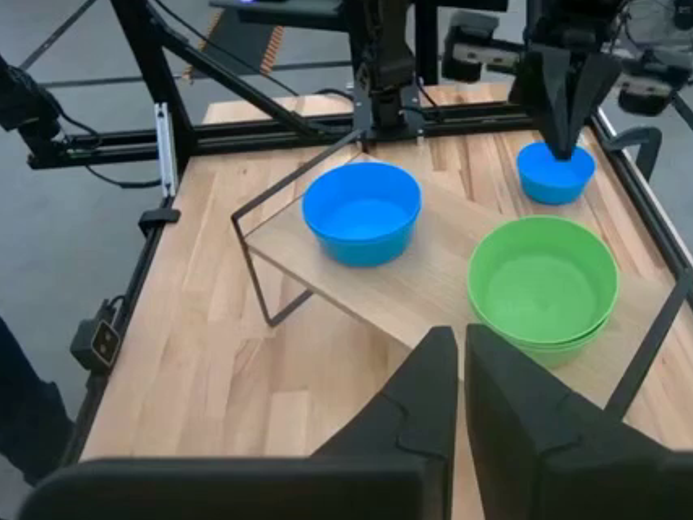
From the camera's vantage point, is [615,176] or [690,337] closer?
[690,337]

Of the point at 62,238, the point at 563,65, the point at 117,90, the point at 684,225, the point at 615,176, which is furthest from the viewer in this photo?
the point at 117,90

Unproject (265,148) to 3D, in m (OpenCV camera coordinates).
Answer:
(-0.141, -0.199, 0.966)

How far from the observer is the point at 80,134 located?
1.031 meters

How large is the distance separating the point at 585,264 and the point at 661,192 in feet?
6.235

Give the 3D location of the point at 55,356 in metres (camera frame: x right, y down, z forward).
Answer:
(-0.908, 0.306, 1.783)

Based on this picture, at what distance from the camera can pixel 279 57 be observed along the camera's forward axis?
3.167 m

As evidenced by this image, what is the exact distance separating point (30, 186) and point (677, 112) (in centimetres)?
301.7

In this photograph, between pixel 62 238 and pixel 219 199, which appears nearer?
pixel 219 199

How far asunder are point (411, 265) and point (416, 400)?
1.523ft

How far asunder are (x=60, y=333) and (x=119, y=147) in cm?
109.0

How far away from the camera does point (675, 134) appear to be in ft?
7.337

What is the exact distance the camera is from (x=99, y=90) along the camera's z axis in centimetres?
305.7

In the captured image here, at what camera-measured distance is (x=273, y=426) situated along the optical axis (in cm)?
58.8

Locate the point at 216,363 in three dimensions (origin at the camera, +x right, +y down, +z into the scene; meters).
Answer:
(-0.153, 0.124, 0.659)

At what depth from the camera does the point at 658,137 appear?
82.4 centimetres

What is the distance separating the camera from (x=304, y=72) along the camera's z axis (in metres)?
3.009

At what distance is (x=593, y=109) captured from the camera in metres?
0.373

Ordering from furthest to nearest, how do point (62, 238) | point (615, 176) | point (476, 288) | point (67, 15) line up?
1. point (67, 15)
2. point (62, 238)
3. point (615, 176)
4. point (476, 288)

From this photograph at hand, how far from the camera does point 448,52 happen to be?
0.392 metres

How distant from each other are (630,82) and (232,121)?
796 millimetres

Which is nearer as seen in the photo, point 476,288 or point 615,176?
point 476,288

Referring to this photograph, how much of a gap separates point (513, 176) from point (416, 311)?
0.436m
